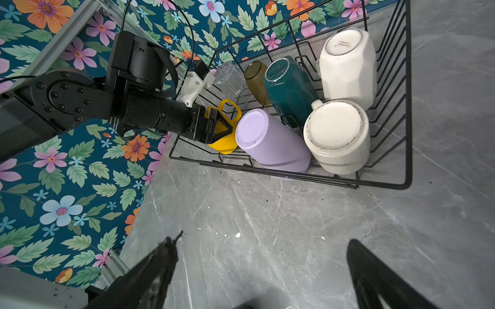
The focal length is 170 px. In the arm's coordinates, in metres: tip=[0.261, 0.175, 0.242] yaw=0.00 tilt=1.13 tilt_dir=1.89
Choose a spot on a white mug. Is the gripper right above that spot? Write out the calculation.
White mug: pixel (336, 132)
Spot straight below the gripper: (344, 258)
Gap right in the image: about 0.045 m, after correcting for the viewing angle (in raw pixels, the point is left of the landing spot)
Gap up in the image: about 0.130 m
Image right, in the arm's axes = (cos(yaw), sin(yaw)) = (cos(0.00), sin(0.00)) = (1.000, 0.000)
Image up, in the arm's axes = (-sin(yaw), cos(yaw)) = (0.000, 1.000)
Move = gap right * image right + gap up * image up = 0.045 * (1.000, 0.000) + 0.130 * (0.000, 1.000) = (0.045, 0.130) m
Target = tip + move = (0.261, 0.175) + (0.045, 0.130) = (0.306, 0.305) m
Length of the move = sqrt(0.045^2 + 0.130^2) = 0.138 m
Lined up (within 0.02 m)? 0.138 >= 0.02, so no
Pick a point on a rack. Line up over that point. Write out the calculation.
Rack: pixel (387, 170)
Spot straight below the gripper: (344, 258)
Gap right in the image: about 0.092 m
Gap up in the image: about 0.110 m
Image right, in the arm's axes = (cos(yaw), sin(yaw)) = (cos(0.00), sin(0.00)) = (1.000, 0.000)
Image up, in the arm's axes = (-sin(yaw), cos(yaw)) = (0.000, 1.000)
Move = gap right * image right + gap up * image up = 0.092 * (1.000, 0.000) + 0.110 * (0.000, 1.000) = (0.092, 0.110) m
Target = tip + move = (0.261, 0.175) + (0.092, 0.110) = (0.353, 0.285) m
Length of the move = sqrt(0.092^2 + 0.110^2) = 0.143 m
Already lined up (within 0.02 m)? 0.143 >= 0.02, so no
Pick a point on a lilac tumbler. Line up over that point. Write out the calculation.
Lilac tumbler: pixel (279, 149)
Spot straight below the gripper: (344, 258)
Gap right in the image: about -0.032 m
Gap up in the image: about 0.127 m
Image right, in the arm's axes = (cos(yaw), sin(yaw)) = (cos(0.00), sin(0.00)) = (1.000, 0.000)
Image up, in the arm's axes = (-sin(yaw), cos(yaw)) = (0.000, 1.000)
Move = gap right * image right + gap up * image up = -0.032 * (1.000, 0.000) + 0.127 * (0.000, 1.000) = (-0.032, 0.127) m
Target = tip + move = (0.261, 0.175) + (-0.032, 0.127) = (0.229, 0.302) m
Length of the move = sqrt((-0.032)^2 + 0.127^2) = 0.131 m
Already lined up (within 0.02 m)? 0.131 >= 0.02, so no
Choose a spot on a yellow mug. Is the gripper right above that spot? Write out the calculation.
Yellow mug: pixel (225, 145)
Spot straight below the gripper: (344, 258)
Gap right in the image: about -0.202 m
Gap up in the image: about 0.229 m
Image right, in the arm's axes = (cos(yaw), sin(yaw)) = (cos(0.00), sin(0.00)) = (1.000, 0.000)
Image up, in the arm's axes = (-sin(yaw), cos(yaw)) = (0.000, 1.000)
Move = gap right * image right + gap up * image up = -0.202 * (1.000, 0.000) + 0.229 * (0.000, 1.000) = (-0.202, 0.229) m
Target = tip + move = (0.261, 0.175) + (-0.202, 0.229) = (0.059, 0.404) m
Length of the move = sqrt((-0.202)^2 + 0.229^2) = 0.305 m
Lined up (within 0.02 m)? 0.305 >= 0.02, so no
